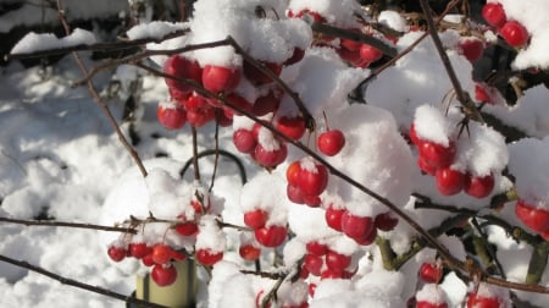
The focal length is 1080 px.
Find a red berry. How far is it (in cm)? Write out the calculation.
Pixel: (221, 78)
Edge pixels: (203, 77), (239, 78)
Size in pixels = sqrt((239 - 203)^2 + (78 - 77)^2) = 36 px
True size ≈ 2.4 cm
Distance from the camera = focal length * true size / size in pixels = 1080 * 2.4 / 36 = 72.0 cm
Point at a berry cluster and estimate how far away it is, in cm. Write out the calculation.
Pixel: (165, 248)
Edge pixels: (111, 259), (216, 225)
Size in pixels = sqrt((216 - 111)^2 + (259 - 225)^2) = 110 px
True size ≈ 10.7 cm
Distance from the camera = focal length * true size / size in pixels = 1080 * 10.7 / 110 = 105.1 cm
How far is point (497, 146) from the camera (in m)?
0.782
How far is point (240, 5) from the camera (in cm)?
76.5
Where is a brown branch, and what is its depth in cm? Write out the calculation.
Pixel: (94, 47)
Edge pixels: (6, 59), (187, 32)
Size in pixels = sqrt((187 - 6)^2 + (59 - 32)^2) = 183 px
True size ≈ 10.9 cm
Distance from the camera = focal length * true size / size in pixels = 1080 * 10.9 / 183 = 64.3 cm
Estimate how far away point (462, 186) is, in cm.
78.1
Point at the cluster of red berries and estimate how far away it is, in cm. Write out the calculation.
Pixel: (215, 84)
Edge pixels: (159, 105), (301, 58)
Size in pixels = sqrt((301 - 159)^2 + (105 - 58)^2) = 150 px
True size ≈ 10.4 cm
Distance from the camera = focal length * true size / size in pixels = 1080 * 10.4 / 150 = 74.9 cm
